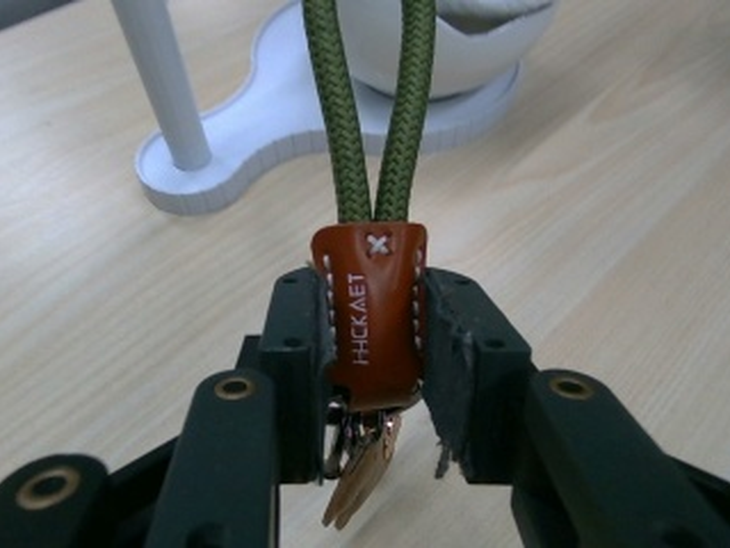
The z-distance from the camera to the spot at pixel (x=411, y=300) is 104mm.
The spot at pixel (x=391, y=489) lies at roughly 181mm from the camera.
Taking depth into account, the spot at pixel (x=391, y=489) and the spot at pixel (x=434, y=206) are 140mm apart.
The depth offset of the spot at pixel (x=434, y=206) relative to the spot at pixel (x=42, y=334) is 48mm.
From the viewpoint of this photo, the spot at pixel (x=240, y=37) is 339mm away.
Comparing the spot at pixel (x=564, y=213) with the spot at pixel (x=418, y=288), the nearer to the camera is the spot at pixel (x=418, y=288).
